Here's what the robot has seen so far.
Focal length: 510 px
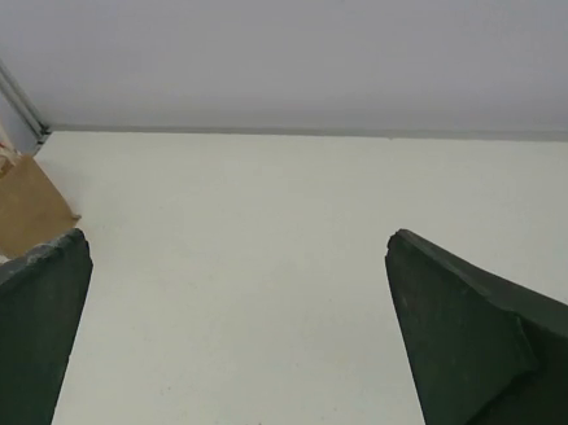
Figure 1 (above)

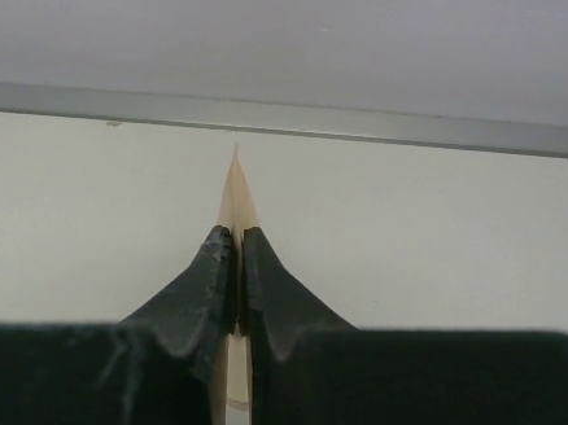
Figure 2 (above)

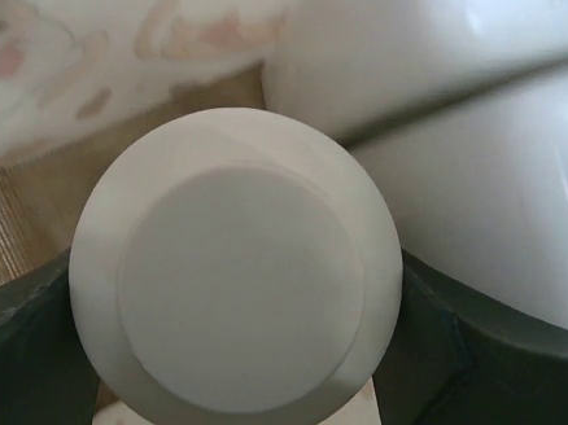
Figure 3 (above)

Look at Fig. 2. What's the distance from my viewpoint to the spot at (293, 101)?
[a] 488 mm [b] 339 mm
b

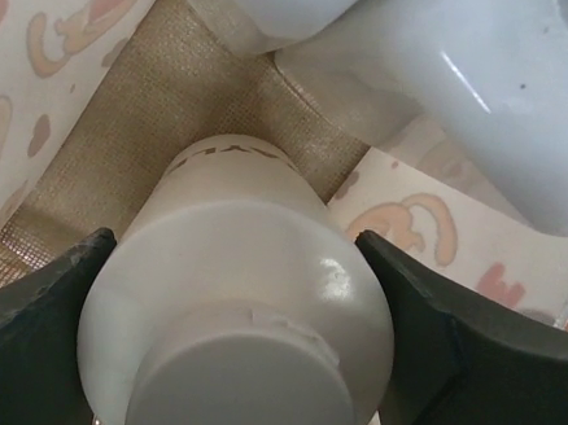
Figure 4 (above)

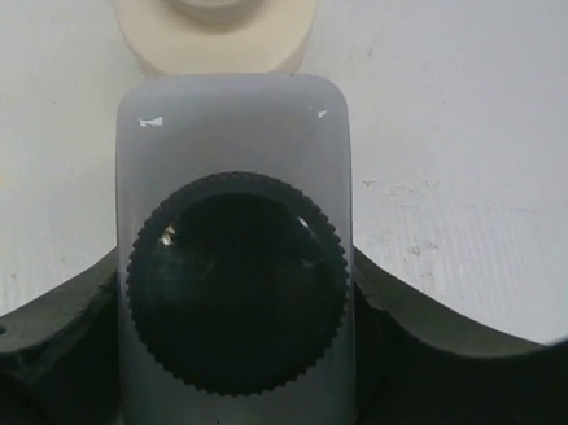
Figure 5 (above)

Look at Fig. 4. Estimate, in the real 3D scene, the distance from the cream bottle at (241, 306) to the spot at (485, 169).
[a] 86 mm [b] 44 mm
b

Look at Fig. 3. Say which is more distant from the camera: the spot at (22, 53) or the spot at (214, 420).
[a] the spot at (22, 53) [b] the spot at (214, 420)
a

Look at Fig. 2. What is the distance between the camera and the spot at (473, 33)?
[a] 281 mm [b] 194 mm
a

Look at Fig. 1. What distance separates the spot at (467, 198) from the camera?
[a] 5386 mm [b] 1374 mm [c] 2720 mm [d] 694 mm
d

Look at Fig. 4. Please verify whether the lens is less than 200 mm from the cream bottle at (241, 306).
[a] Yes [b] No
a

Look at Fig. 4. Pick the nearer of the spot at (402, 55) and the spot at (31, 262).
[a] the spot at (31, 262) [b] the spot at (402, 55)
b

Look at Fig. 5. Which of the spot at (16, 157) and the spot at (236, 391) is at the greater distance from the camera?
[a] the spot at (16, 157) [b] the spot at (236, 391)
a

